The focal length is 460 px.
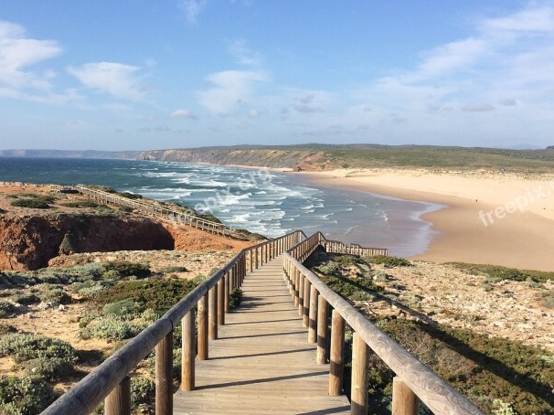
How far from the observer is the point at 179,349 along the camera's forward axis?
6.94 m

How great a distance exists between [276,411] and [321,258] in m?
17.1

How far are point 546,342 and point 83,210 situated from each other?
25768 millimetres

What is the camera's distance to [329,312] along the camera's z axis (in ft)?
36.3

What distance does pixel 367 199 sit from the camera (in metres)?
62.3

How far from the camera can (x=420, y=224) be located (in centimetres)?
4090

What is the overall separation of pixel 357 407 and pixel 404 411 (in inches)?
42.9

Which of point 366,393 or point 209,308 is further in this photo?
point 209,308

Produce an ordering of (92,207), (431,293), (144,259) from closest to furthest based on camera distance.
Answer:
(431,293)
(144,259)
(92,207)

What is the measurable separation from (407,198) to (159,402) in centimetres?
6164

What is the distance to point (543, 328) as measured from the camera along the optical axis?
11.2 metres

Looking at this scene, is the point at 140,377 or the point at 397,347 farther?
the point at 140,377

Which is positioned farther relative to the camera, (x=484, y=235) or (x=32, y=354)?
(x=484, y=235)

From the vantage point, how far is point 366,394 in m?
3.44

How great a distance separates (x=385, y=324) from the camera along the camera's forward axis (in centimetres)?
969

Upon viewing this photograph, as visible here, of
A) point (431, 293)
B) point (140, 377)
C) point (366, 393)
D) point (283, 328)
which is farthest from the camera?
point (431, 293)

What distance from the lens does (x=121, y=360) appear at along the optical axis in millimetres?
2429

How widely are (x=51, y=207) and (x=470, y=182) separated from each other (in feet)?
226

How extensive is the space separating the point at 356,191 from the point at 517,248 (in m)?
44.0

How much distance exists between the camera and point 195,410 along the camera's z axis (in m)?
4.02

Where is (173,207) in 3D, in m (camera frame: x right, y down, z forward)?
(-8.20, 0.06, 36.23)

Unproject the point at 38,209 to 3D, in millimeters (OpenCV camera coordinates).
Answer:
(-14141, 139, 26701)

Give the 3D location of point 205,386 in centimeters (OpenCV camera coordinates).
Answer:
(-73, 181, 459)
